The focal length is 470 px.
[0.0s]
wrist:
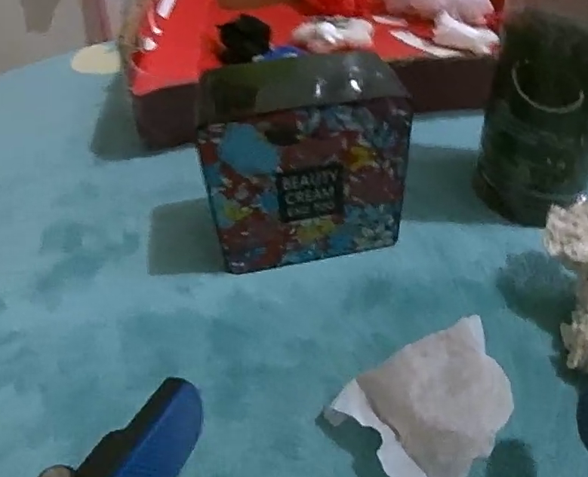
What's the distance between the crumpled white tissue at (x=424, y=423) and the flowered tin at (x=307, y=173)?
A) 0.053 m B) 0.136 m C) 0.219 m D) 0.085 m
D
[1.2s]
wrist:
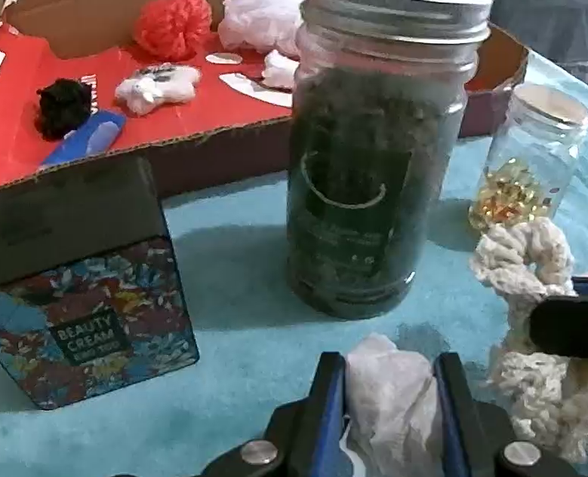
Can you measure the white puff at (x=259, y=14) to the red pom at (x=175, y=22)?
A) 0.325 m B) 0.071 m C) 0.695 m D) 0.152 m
B
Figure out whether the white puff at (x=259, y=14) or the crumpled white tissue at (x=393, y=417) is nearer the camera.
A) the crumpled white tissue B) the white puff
A
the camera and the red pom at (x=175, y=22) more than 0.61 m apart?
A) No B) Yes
A
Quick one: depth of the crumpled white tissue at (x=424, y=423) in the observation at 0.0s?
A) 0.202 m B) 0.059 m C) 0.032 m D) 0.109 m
D
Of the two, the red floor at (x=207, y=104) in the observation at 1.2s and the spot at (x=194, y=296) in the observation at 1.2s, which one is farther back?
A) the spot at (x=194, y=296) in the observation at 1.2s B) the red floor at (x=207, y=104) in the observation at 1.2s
B
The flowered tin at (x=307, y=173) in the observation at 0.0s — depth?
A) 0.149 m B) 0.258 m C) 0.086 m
A
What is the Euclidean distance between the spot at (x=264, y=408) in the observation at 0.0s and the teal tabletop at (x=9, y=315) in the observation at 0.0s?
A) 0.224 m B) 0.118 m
B
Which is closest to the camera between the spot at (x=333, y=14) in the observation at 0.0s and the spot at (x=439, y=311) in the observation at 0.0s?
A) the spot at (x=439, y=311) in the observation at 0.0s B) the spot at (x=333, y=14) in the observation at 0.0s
A
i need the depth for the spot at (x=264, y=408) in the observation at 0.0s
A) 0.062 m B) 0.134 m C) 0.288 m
B
